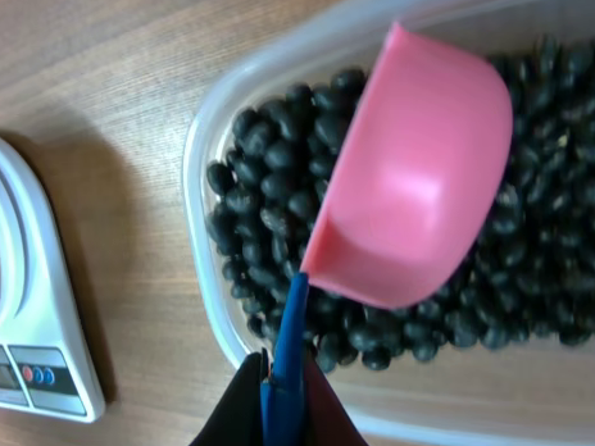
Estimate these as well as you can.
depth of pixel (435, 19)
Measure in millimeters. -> Pixel (435, 19) is at a depth of 161 millimeters.
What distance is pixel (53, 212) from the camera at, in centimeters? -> In this image, the depth of pixel (53, 212) is roughly 28.3 centimeters.
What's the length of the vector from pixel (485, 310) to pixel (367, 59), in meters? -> Pixel (485, 310) and pixel (367, 59) are 0.109 meters apart.
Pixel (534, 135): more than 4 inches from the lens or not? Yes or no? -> yes
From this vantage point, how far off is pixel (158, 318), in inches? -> Pixel (158, 318) appears at a camera distance of 10.2 inches.
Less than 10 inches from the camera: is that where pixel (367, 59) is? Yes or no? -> yes
